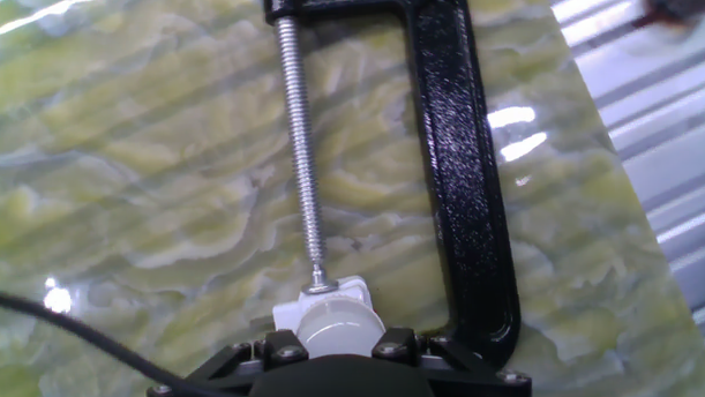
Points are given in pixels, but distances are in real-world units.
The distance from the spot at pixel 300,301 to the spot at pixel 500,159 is 16.3 centimetres.
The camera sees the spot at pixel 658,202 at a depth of 35.7 centimetres.
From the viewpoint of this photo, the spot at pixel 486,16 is 35.5 centimetres away.
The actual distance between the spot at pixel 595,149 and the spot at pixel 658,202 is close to 5.6 centimetres.
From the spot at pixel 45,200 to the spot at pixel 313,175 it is 18.1 centimetres.
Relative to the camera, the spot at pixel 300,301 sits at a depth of 33.0 centimetres.
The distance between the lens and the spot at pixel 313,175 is 33.2 centimetres.
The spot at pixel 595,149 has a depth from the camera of 35.5 centimetres.
